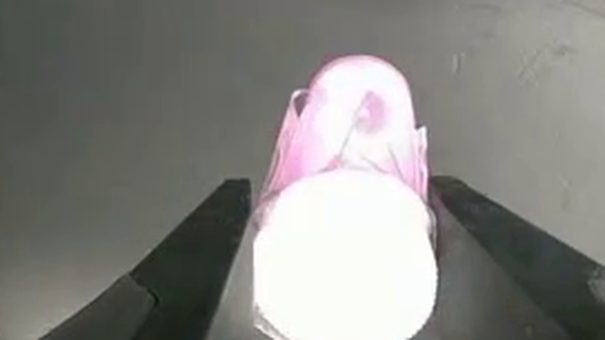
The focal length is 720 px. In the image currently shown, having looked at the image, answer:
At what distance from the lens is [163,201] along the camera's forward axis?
0.27 metres

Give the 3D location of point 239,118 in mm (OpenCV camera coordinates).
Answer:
(-22, -18, 248)

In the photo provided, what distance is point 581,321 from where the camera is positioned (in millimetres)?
67

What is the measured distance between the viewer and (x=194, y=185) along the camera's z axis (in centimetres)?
26.6

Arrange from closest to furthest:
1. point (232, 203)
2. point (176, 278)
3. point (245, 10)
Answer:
point (176, 278), point (232, 203), point (245, 10)

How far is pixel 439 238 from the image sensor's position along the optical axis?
9.8cm

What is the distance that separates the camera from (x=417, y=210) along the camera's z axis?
0.10 meters

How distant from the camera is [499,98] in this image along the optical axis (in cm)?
22.8

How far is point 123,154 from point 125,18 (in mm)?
52

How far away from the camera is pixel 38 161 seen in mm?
274

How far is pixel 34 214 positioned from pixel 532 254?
24.4cm

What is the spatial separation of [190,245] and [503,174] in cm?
17.6

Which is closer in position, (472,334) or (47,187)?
(472,334)

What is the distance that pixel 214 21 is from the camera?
0.763ft

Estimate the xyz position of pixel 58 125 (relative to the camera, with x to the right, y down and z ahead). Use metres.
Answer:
(-0.089, -0.016, 0.264)

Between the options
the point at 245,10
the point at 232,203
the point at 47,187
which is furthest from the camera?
the point at 47,187

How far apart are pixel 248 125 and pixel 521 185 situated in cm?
9.3

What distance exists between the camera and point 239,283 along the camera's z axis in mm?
82

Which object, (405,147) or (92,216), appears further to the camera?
(92,216)

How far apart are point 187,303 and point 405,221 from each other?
0.04 metres

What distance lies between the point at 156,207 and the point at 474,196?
0.19m

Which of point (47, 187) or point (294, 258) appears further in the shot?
point (47, 187)

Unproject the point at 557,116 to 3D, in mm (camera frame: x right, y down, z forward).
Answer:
(79, -17, 227)
